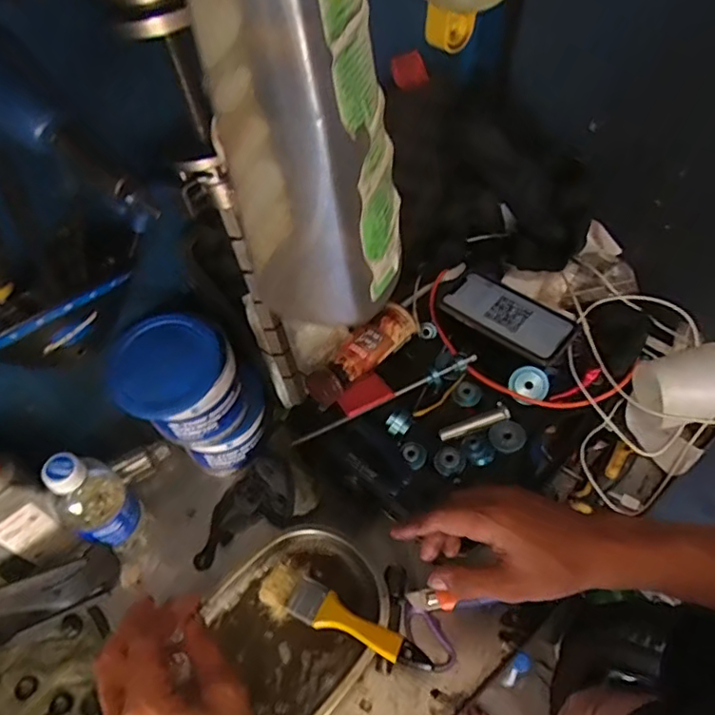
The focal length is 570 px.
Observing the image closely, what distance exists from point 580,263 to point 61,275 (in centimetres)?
55.3

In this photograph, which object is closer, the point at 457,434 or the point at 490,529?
the point at 490,529

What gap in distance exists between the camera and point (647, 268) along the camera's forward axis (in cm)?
68.8

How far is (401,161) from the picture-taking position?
63.1cm

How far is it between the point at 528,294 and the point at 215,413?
15.35 inches

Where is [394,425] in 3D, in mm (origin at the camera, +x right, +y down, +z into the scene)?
(40, 74, 620)

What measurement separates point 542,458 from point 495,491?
0.759 feet

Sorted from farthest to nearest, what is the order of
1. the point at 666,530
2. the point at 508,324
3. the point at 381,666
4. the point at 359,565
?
1. the point at 508,324
2. the point at 359,565
3. the point at 381,666
4. the point at 666,530

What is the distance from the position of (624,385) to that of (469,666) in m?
0.33

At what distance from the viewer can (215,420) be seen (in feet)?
1.79

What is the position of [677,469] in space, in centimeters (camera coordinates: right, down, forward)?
(34.8, 12.2, 62.4)

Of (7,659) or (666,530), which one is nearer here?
(666,530)

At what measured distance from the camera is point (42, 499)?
0.51 metres

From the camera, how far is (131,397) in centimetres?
51.2

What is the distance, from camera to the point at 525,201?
61.7cm

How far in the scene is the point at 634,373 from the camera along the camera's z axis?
620 millimetres

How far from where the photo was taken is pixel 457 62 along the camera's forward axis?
59.6cm

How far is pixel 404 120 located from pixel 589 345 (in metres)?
0.32

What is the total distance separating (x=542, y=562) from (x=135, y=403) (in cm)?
36.2

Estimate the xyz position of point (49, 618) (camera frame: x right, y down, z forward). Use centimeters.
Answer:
(-30.1, 25.6, 56.1)

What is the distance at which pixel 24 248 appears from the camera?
364mm

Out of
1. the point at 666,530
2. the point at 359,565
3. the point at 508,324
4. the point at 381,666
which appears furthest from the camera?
the point at 508,324

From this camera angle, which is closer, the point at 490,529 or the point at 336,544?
the point at 490,529
